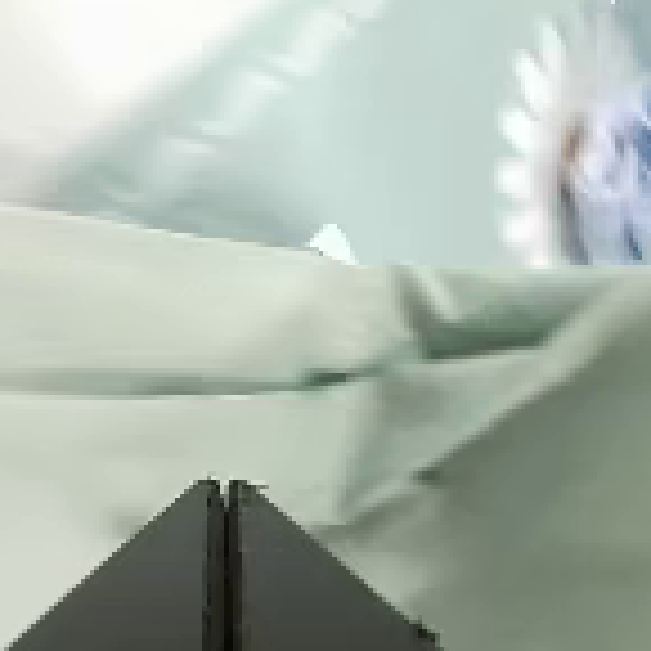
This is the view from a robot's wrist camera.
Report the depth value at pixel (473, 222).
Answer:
Approx. 413 mm.
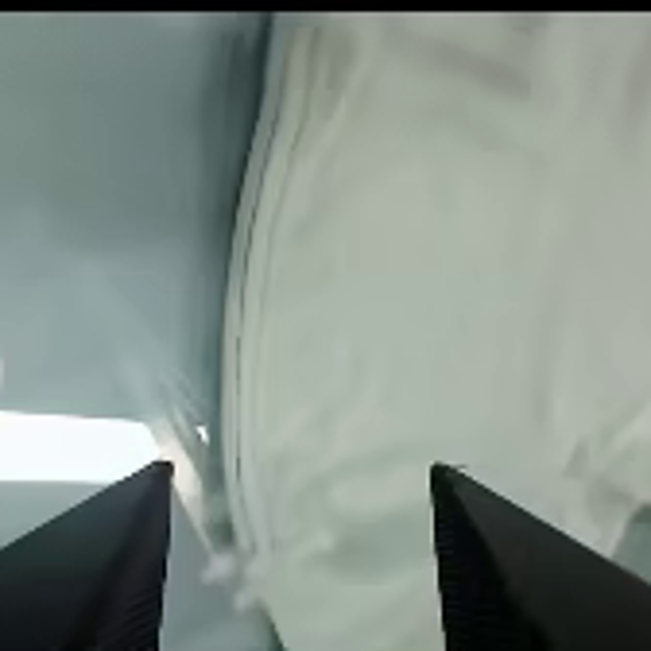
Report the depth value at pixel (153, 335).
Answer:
Approx. 223 mm.
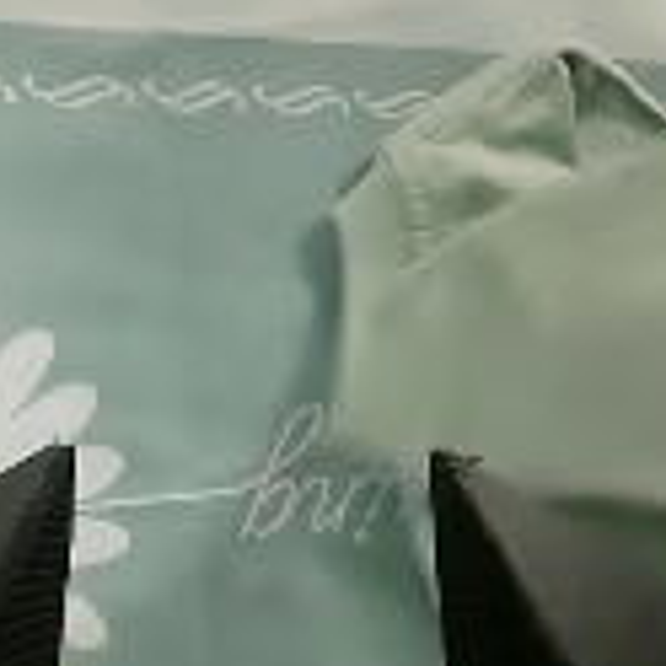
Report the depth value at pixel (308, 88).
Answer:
Approx. 391 mm.
